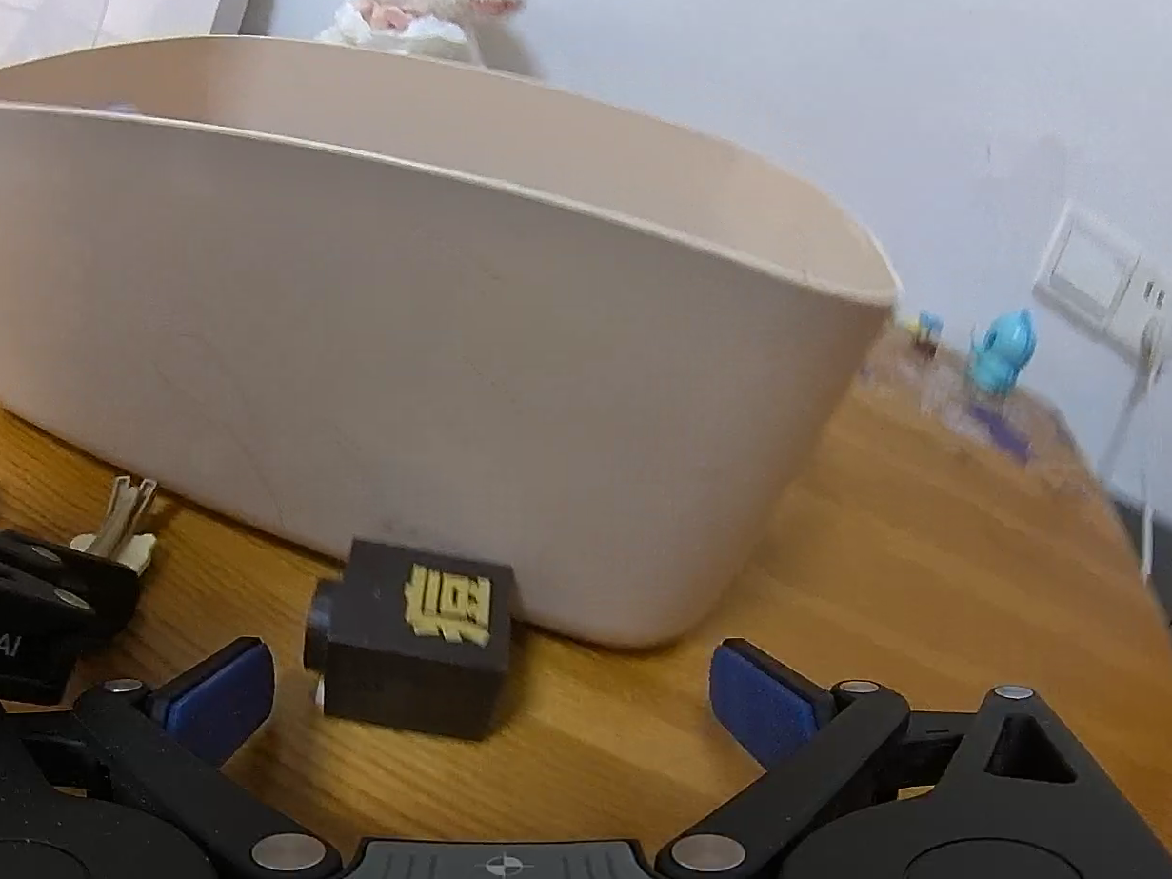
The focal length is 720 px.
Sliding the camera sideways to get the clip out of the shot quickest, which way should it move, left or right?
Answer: Right.
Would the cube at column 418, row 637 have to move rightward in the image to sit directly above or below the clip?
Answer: No.
